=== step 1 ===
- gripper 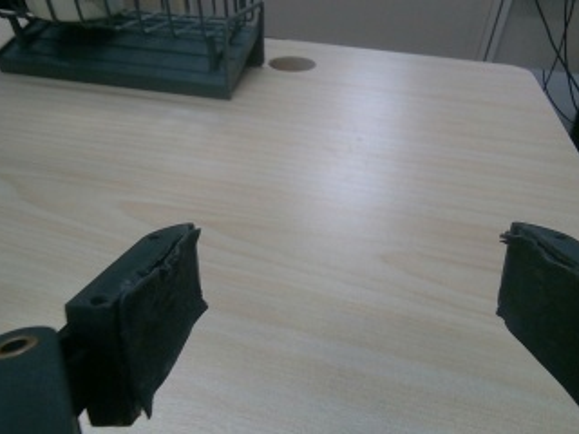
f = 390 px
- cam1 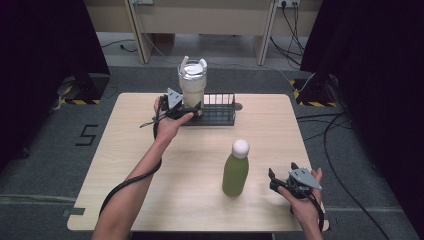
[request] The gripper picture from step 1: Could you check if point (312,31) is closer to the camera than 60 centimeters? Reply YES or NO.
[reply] NO
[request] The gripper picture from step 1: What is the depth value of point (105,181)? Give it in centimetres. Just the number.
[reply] 24.0
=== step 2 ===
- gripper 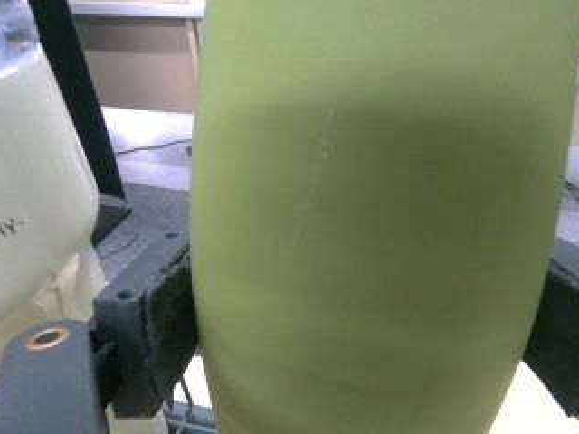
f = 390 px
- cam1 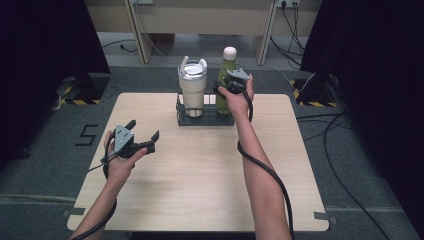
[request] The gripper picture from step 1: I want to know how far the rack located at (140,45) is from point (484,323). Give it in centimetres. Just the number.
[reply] 35.9
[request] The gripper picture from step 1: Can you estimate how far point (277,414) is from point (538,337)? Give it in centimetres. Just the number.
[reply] 8.9
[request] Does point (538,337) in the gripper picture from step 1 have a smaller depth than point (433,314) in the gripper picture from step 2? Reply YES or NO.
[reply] NO
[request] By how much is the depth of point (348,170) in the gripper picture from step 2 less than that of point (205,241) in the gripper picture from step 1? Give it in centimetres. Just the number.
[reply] 14.8
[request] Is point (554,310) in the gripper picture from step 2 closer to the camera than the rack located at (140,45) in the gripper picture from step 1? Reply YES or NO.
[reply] YES
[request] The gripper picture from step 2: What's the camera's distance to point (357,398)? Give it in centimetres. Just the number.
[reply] 6.6
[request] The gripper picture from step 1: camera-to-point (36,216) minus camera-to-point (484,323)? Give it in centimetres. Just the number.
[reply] 5.1
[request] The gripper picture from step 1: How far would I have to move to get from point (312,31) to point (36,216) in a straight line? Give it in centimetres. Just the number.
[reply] 152.6
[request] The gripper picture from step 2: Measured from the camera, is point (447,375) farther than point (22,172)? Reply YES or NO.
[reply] NO
